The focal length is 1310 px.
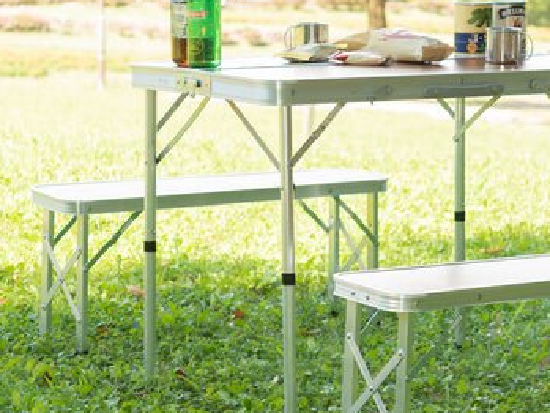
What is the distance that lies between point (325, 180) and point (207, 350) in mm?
883

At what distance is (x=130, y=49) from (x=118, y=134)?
22525 mm

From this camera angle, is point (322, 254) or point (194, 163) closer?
point (322, 254)

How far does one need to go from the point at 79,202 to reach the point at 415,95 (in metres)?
1.62

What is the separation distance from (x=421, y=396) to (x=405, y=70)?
49.7 inches

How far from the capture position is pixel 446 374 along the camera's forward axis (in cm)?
507

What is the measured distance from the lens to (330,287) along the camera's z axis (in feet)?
20.5

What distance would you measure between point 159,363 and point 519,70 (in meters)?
1.89

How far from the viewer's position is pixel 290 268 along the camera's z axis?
13.9 ft

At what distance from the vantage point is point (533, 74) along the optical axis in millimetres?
4324

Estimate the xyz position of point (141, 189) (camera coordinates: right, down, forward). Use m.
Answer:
(-0.54, -0.07, 5.46)

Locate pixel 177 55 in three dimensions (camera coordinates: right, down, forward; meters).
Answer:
(-0.33, -0.51, 4.55)

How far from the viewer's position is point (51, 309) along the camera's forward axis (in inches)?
223

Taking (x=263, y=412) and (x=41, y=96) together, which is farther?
(x=41, y=96)

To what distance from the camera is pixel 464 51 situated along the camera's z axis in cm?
469

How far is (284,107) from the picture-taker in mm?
4100

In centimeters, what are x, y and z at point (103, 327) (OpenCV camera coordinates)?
(-73, 52, 579)

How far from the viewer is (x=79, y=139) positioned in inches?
458

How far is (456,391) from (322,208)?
3683 millimetres

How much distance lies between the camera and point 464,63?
453cm

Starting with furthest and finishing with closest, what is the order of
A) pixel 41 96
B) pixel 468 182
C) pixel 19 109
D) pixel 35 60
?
pixel 35 60 > pixel 41 96 > pixel 19 109 > pixel 468 182

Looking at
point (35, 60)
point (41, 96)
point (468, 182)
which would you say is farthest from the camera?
point (35, 60)

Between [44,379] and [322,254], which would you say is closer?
[44,379]
